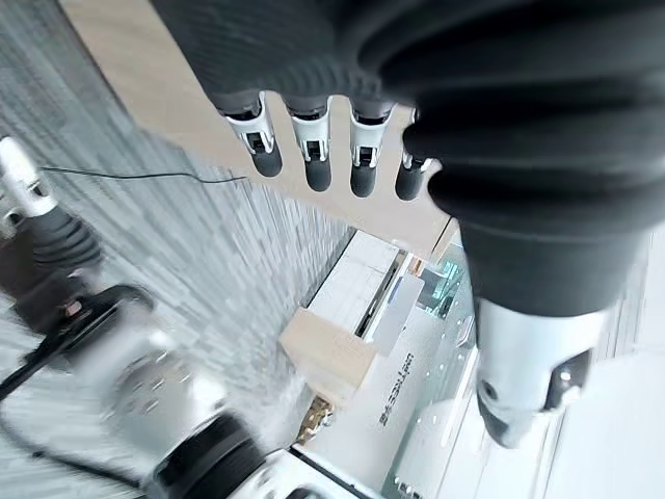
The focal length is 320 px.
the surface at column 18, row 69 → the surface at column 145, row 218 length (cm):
44.8
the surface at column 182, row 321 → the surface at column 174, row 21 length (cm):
144.3
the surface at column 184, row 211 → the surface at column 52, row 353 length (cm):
93.4
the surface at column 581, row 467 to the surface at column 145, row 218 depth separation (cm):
79.7
